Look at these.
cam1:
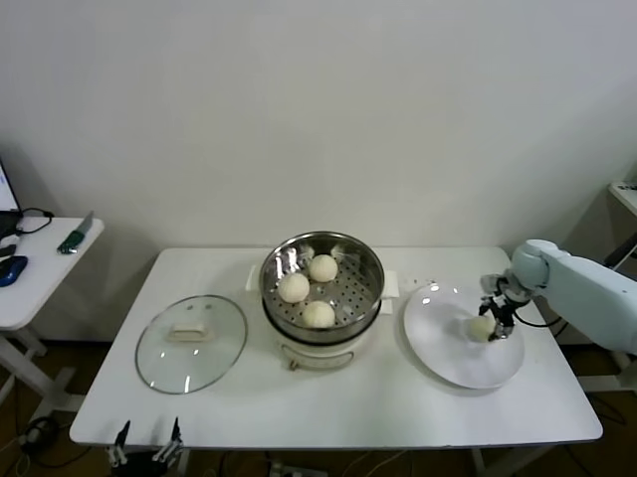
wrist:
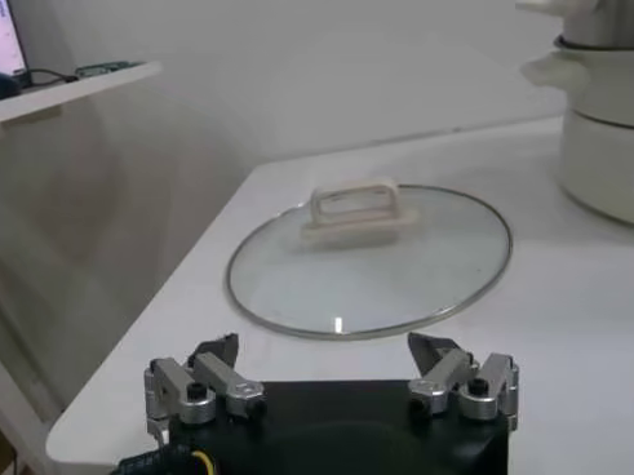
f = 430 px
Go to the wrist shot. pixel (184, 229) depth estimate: 88.1cm
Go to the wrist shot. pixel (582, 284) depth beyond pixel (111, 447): 5.6cm
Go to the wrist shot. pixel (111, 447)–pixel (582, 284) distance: 35.7cm
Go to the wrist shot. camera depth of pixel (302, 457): 12.7cm
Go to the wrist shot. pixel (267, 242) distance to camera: 48.7cm
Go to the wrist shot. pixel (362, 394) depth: 16.0cm
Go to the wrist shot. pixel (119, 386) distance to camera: 32.2cm
